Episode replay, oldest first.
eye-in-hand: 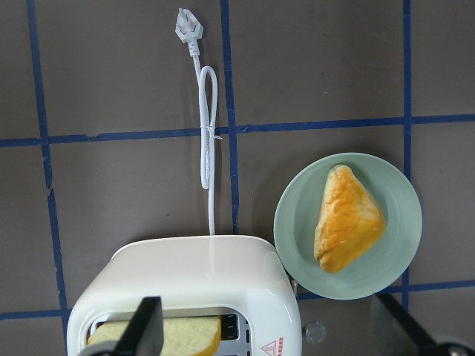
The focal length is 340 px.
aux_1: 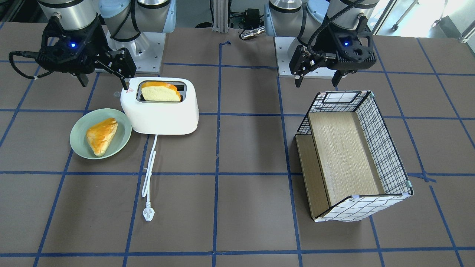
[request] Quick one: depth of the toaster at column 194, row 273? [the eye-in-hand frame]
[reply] Somewhere near 34.8 cm.
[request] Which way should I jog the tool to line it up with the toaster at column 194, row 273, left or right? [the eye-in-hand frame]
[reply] Left, no doubt.
